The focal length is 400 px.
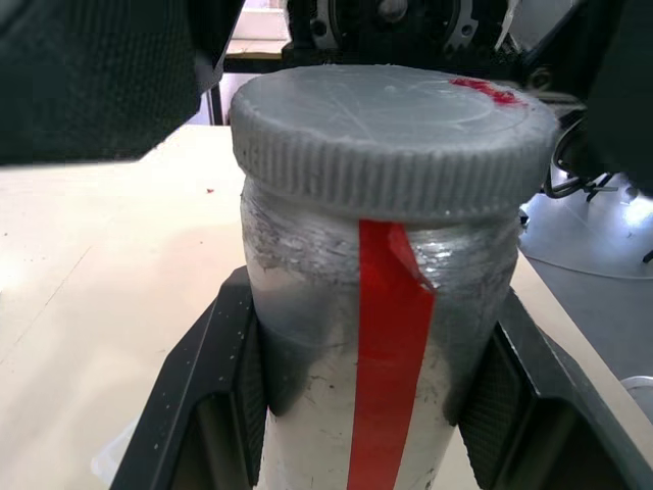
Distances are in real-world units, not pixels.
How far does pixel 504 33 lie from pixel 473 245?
76mm

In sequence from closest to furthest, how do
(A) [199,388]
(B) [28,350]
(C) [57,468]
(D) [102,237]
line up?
(A) [199,388], (C) [57,468], (B) [28,350], (D) [102,237]

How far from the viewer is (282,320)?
6.3 centimetres

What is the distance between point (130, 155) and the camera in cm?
6.3

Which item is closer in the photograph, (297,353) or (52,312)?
(297,353)

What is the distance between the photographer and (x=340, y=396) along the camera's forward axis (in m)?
0.064

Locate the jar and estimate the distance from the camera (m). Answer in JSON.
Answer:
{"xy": [379, 338], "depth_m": 0.058}

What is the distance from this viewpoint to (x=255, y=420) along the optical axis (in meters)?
0.070

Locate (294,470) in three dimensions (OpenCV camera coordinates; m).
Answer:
(-0.006, 0.045, 0.080)

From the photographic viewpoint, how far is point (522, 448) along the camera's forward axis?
2.39 inches

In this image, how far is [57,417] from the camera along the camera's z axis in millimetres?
219

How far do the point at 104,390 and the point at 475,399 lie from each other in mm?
232

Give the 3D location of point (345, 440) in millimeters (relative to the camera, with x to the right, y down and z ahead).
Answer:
(3, 33, 69)

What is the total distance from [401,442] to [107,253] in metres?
0.339

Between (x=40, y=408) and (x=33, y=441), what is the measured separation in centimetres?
2.0

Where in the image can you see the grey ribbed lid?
(387, 132)

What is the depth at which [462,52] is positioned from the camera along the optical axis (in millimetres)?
102

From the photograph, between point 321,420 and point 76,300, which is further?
point 76,300

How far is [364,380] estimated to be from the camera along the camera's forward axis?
6.1cm
